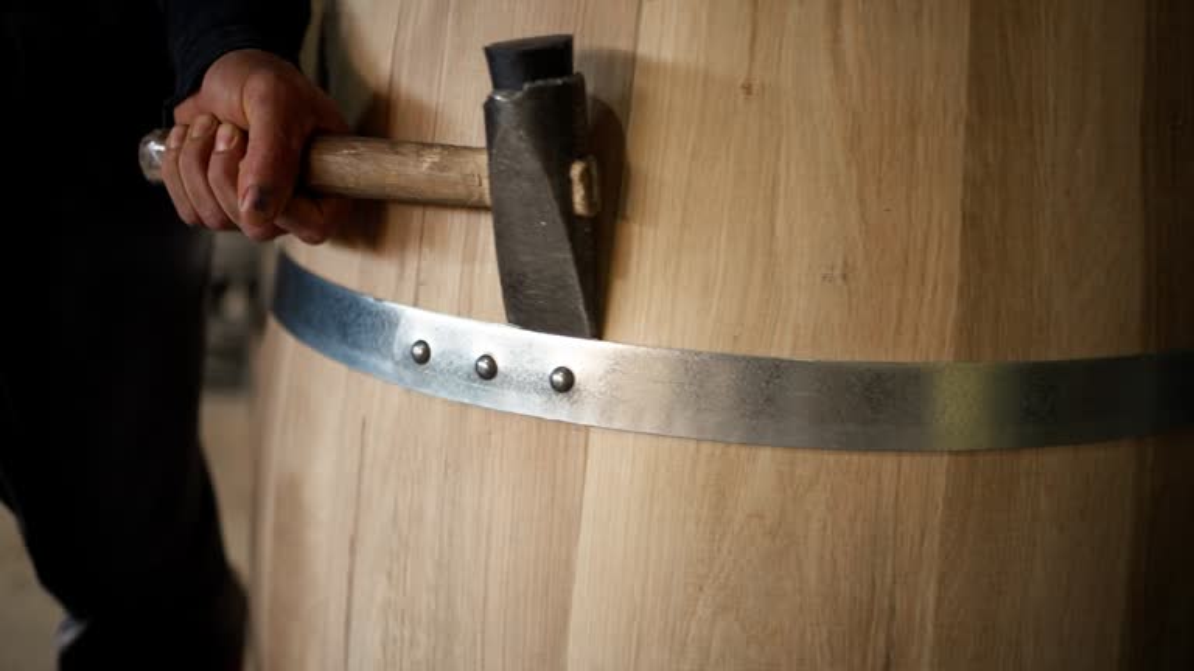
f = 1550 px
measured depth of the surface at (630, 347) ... 87.6 cm.
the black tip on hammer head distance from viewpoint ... 82.4 cm.
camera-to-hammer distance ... 85.8 cm.
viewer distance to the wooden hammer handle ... 89.9 cm.
